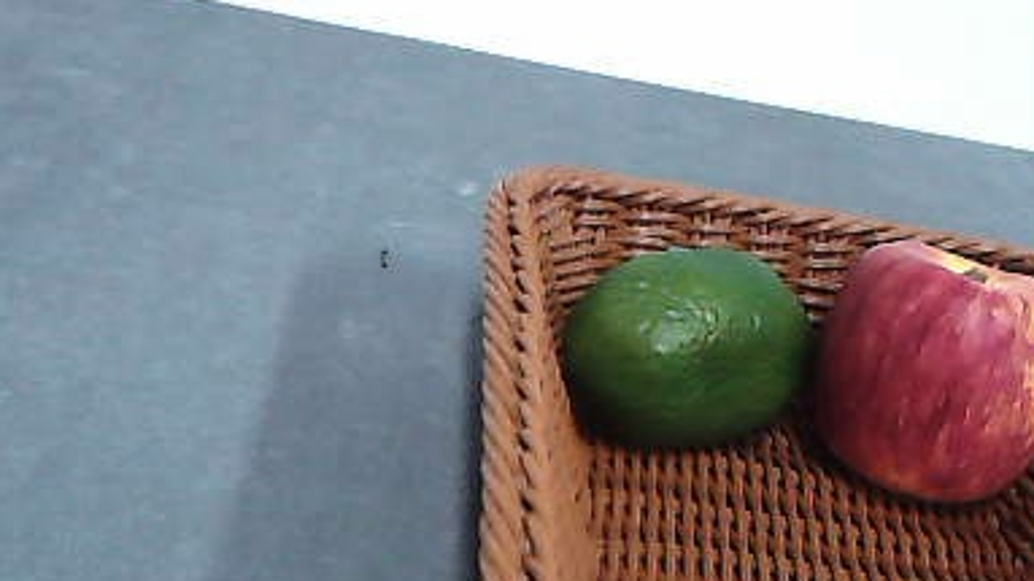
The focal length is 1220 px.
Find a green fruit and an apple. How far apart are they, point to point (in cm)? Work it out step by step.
Green fruit: pixel (687, 341), depth ≈ 33.5 cm
Apple: pixel (946, 363), depth ≈ 33.2 cm
Difference in the image plane ≈ 7.0 cm
Depth difference = 33.5 − 33.2 = 0.3 cm
Straight-line distance = √(difference in the image plane² + depth difference²) = √(7.0² + 0.3²) = 7.0 cm
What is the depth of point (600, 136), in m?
0.635
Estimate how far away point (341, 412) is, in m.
0.375
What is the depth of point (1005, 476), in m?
0.348
